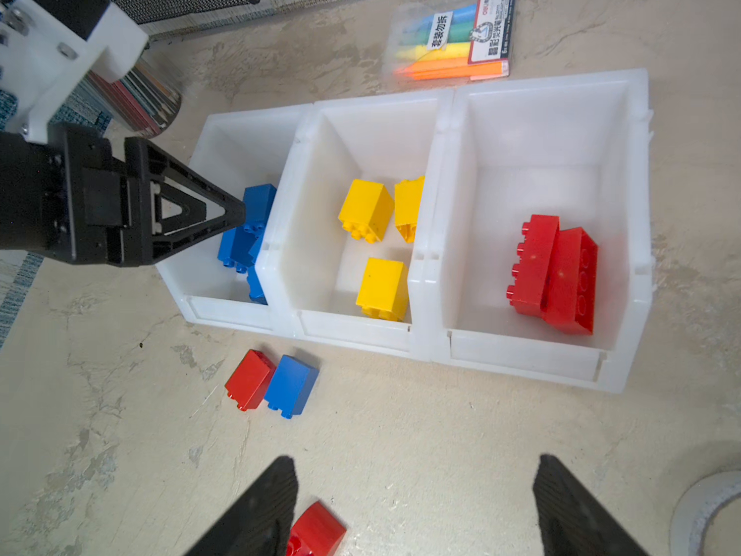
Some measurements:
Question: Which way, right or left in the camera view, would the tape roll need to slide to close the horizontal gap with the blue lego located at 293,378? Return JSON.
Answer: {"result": "left"}

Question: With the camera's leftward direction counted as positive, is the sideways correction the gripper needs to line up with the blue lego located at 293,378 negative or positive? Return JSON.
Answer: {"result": "positive"}

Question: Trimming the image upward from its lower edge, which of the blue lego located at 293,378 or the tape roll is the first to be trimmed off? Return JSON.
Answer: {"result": "the tape roll"}

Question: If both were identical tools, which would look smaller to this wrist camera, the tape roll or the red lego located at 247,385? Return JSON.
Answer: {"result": "the red lego"}

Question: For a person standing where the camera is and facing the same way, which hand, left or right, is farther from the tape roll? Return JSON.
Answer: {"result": "left"}

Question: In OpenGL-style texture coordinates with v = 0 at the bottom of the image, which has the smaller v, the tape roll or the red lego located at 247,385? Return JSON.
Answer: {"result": "the tape roll"}

